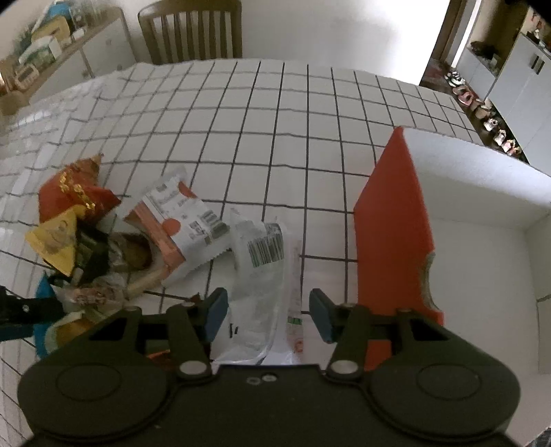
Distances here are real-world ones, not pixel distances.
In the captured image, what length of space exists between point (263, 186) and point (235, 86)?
17.8 centimetres

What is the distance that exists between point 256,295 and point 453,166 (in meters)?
0.185

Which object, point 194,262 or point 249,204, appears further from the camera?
point 249,204

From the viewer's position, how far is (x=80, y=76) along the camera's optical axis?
528 millimetres

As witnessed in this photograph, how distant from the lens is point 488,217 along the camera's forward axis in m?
0.207

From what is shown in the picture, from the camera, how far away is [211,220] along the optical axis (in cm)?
19.4

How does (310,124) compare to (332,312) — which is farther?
(310,124)

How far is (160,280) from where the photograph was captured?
19.8cm

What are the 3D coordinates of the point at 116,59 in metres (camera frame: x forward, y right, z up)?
(0.679, -0.590, 0.673)

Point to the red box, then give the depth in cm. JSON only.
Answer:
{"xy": [393, 234], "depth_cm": 14.3}

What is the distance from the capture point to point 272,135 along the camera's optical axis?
10.61 inches

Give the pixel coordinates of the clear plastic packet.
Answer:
(263, 292)

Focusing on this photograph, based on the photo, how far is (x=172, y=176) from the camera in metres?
0.241

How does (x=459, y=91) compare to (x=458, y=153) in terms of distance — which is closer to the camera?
(x=458, y=153)

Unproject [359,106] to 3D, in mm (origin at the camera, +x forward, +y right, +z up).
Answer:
(296, 118, 170)

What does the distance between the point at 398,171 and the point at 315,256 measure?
10.2cm

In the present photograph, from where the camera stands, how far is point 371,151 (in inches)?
10.33

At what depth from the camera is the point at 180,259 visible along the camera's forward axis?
0.182 metres

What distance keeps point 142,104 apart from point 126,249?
0.242 m
